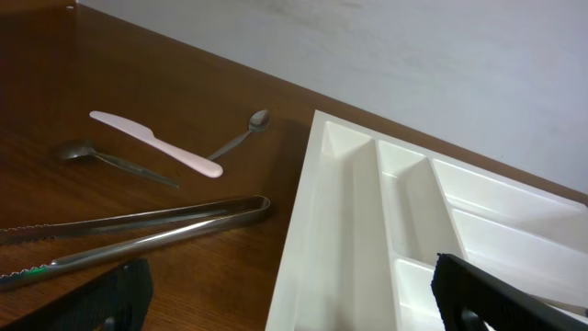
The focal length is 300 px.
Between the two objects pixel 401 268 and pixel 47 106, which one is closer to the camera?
pixel 401 268

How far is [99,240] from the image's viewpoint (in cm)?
24.4

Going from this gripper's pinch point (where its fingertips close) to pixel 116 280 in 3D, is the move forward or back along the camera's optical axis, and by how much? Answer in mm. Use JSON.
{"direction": "back", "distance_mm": 18}

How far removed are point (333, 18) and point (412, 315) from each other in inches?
18.54

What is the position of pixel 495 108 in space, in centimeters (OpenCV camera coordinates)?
(37.3, -10.8, 55.0)

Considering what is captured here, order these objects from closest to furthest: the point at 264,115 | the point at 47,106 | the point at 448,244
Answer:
the point at 448,244, the point at 47,106, the point at 264,115

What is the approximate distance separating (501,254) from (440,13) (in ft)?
1.243

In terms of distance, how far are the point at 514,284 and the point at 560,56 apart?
0.392m

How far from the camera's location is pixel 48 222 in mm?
243

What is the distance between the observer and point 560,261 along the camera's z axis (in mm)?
358

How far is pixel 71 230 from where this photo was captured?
0.241 meters

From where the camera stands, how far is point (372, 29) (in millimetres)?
520

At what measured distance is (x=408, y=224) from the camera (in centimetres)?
37.0

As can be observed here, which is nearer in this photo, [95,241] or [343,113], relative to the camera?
[95,241]

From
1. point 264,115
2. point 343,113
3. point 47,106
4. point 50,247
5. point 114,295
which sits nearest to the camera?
point 114,295

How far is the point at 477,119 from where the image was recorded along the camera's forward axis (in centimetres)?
57.0

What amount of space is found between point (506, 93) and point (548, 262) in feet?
1.016

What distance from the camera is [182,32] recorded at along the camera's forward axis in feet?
1.946

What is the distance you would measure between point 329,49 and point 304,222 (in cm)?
40.0

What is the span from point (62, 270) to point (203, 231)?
0.106 meters

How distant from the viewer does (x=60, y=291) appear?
8.16 inches

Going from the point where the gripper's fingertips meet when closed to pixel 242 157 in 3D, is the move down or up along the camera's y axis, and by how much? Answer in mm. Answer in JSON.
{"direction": "up", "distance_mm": 44}

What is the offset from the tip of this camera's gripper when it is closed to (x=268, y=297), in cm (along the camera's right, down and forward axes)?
(-2.1, 7.6, 15.2)

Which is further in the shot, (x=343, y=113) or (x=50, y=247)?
(x=343, y=113)

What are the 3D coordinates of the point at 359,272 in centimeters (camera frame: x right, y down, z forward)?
(6.2, 10.2, 28.5)

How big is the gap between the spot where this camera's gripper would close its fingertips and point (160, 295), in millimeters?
176

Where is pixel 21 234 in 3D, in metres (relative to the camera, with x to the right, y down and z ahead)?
(-0.211, 0.053, 0.228)
